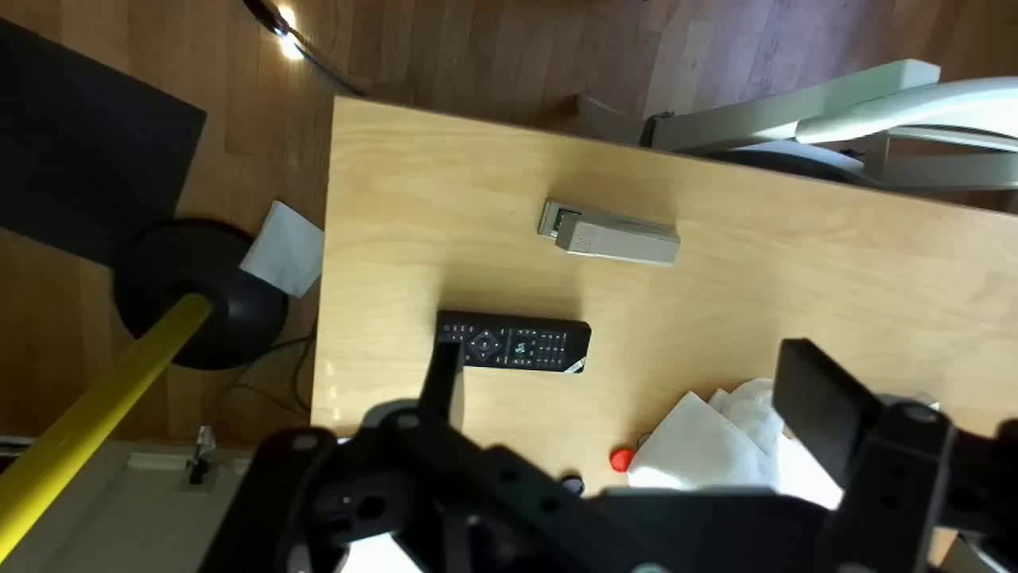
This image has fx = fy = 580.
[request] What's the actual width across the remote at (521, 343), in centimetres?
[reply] 5.6 centimetres
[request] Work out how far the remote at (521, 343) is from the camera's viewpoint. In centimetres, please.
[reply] 58.7 centimetres
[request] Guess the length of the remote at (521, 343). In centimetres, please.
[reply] 15.5 centimetres
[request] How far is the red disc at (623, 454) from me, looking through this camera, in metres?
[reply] 0.686 metres
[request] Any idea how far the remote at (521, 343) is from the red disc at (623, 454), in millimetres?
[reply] 210 millimetres
